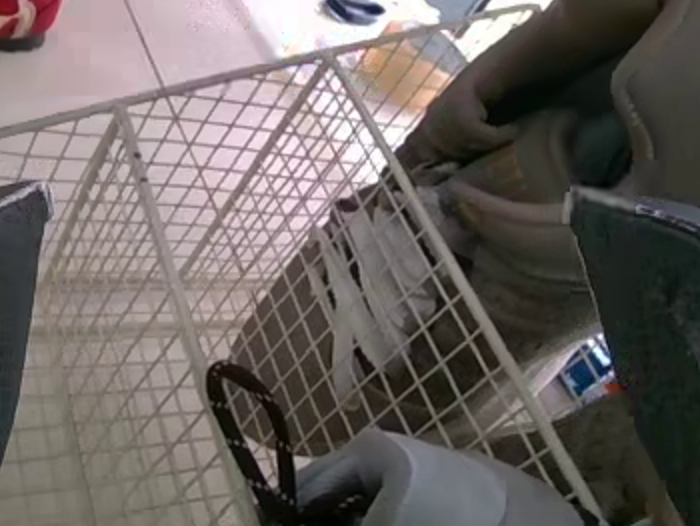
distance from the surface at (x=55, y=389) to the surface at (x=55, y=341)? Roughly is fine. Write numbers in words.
two centimetres
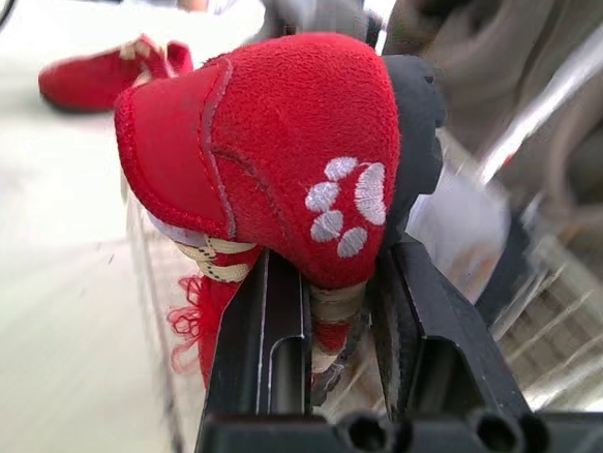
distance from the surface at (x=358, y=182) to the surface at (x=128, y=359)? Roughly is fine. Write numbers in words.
twenty-five centimetres
